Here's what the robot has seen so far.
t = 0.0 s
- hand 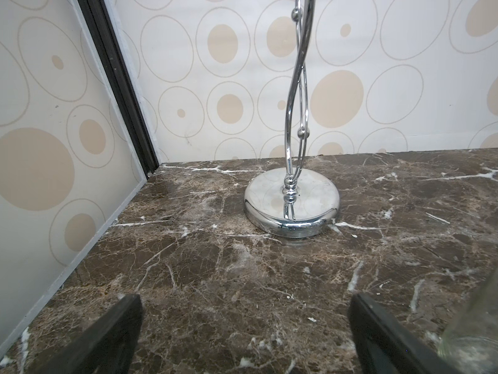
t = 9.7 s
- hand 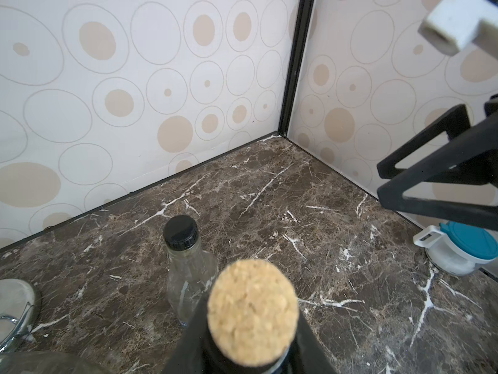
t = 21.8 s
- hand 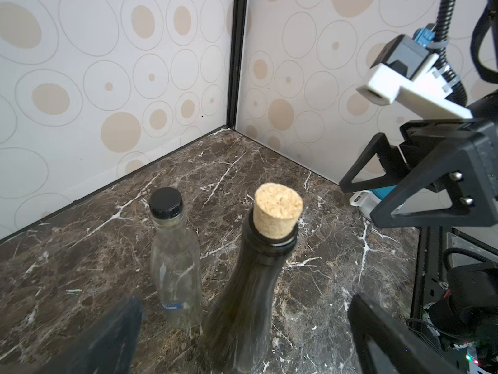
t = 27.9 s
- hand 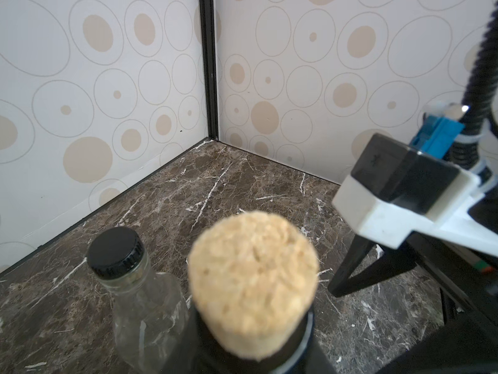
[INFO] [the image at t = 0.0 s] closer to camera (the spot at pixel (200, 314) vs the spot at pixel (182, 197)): the spot at pixel (200, 314)
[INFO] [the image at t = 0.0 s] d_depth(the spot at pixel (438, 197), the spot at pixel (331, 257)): 6.9 cm
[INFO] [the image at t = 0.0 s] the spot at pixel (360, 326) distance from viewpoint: 8.7 cm
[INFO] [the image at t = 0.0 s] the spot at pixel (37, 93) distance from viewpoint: 28.4 cm
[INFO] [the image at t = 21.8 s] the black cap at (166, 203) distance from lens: 18.4 cm
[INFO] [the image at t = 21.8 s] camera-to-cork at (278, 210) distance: 9.1 cm
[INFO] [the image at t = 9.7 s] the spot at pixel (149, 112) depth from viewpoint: 51.3 cm
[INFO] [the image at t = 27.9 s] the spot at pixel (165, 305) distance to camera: 16.6 cm
